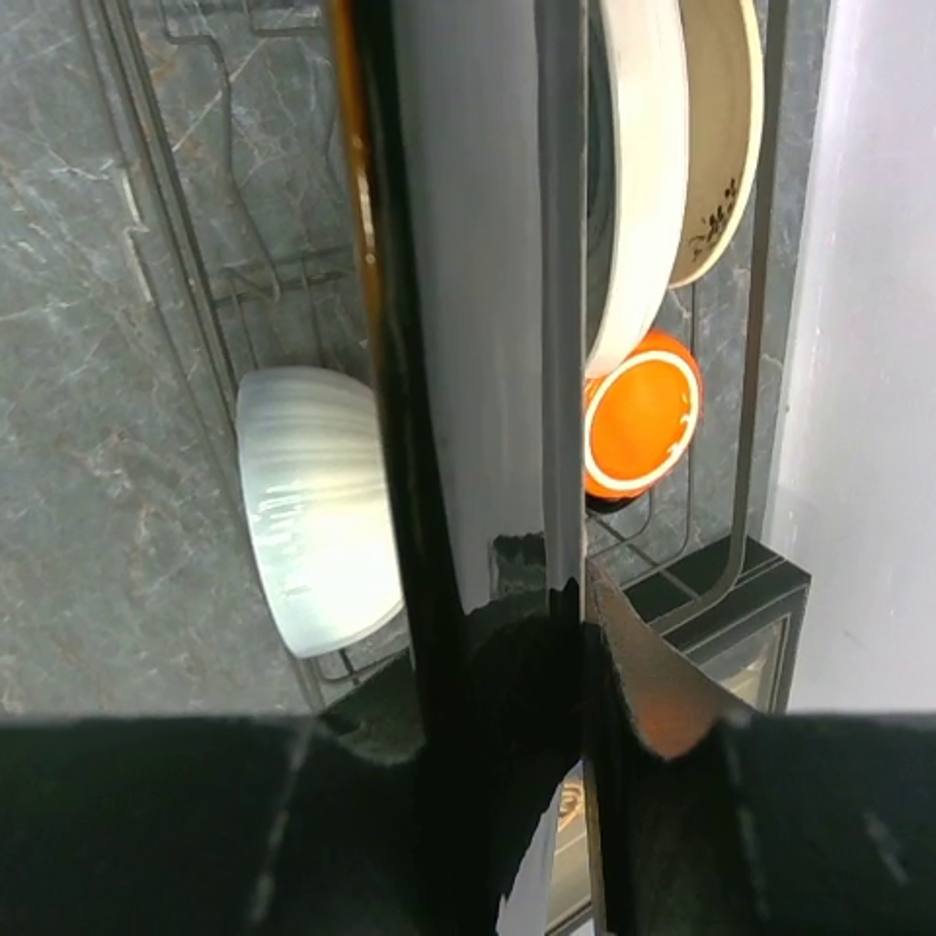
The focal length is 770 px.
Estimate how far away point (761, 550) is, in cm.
61.3
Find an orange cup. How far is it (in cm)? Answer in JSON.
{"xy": [644, 408], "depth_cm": 35.7}
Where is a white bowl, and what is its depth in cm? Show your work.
Position in the image: (307, 424)
Opposite edges: (297, 367), (337, 649)
Size in pixels = √((337 - 297)² + (649 - 367)²) = 285 px
True size ≈ 10.9 cm
Depth = focal length × true size / size in pixels = 770 × 10.9 / 285 = 29.4 cm
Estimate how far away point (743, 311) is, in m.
0.54
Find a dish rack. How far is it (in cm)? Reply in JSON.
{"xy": [219, 102], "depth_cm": 30.2}
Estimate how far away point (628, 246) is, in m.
0.22
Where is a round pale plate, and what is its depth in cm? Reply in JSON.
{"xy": [722, 30], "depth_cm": 27.1}
